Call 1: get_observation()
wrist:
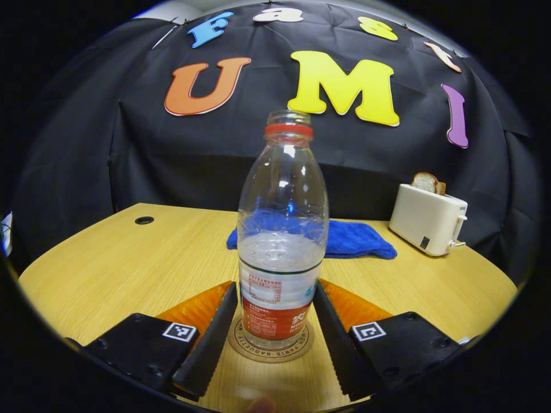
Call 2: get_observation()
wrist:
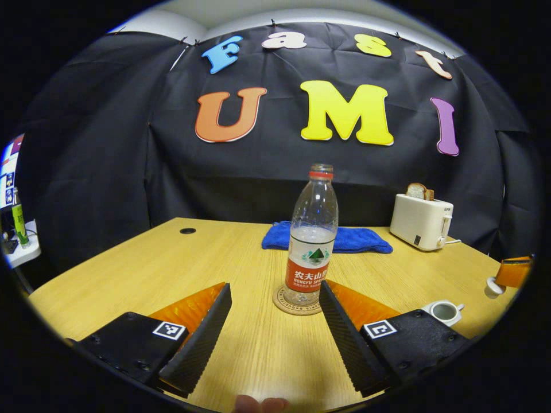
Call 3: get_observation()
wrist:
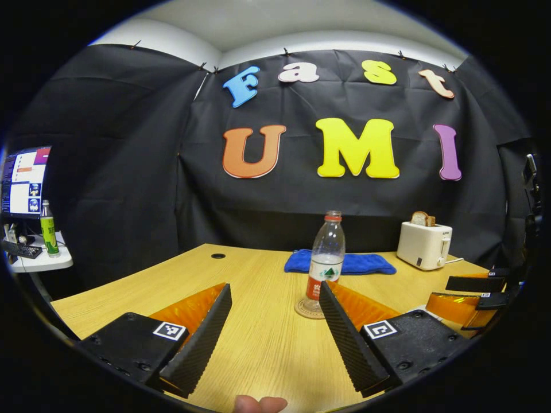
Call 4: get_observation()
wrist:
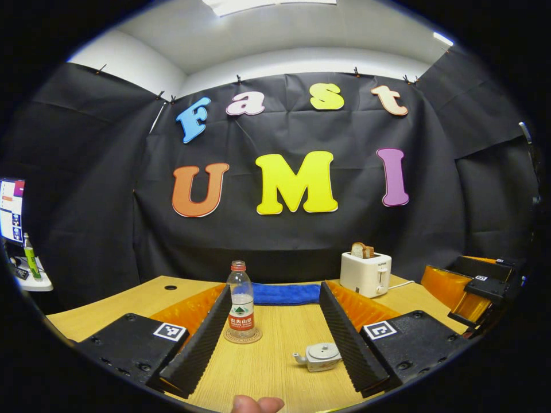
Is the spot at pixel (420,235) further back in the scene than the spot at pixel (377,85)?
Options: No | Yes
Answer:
No
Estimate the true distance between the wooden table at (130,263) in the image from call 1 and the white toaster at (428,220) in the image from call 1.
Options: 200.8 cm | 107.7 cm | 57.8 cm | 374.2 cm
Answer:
57.8 cm
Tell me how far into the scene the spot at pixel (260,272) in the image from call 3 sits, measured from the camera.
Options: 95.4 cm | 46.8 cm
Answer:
46.8 cm
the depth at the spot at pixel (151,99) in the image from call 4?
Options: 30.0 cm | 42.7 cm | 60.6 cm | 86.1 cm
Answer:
86.1 cm
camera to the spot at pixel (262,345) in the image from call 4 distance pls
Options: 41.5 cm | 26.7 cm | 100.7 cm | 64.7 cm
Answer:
26.7 cm
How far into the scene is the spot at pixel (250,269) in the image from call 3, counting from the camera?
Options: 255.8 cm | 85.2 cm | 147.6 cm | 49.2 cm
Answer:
49.2 cm
